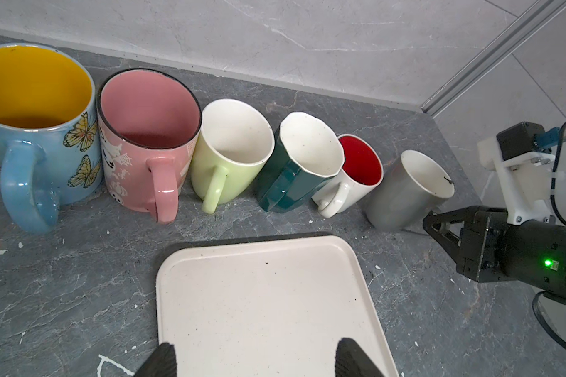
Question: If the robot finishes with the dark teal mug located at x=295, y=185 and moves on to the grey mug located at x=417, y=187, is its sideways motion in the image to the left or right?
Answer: right

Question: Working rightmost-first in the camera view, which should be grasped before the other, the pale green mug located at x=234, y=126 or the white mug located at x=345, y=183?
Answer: the white mug

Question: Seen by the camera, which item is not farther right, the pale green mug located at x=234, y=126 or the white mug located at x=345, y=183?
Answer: the pale green mug

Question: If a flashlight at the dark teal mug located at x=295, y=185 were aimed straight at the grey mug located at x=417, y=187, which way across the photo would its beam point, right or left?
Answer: right

